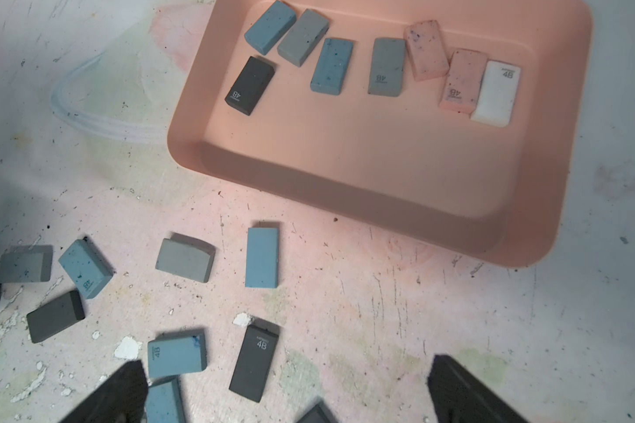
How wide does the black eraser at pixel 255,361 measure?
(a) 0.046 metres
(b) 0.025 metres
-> (b)
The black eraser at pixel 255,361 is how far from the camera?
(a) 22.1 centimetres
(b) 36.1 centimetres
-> (a)
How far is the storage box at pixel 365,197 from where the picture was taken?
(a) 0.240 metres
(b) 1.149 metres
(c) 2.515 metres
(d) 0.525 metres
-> (a)
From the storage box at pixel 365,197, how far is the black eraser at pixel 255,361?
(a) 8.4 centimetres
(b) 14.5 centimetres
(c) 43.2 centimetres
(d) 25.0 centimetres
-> (b)
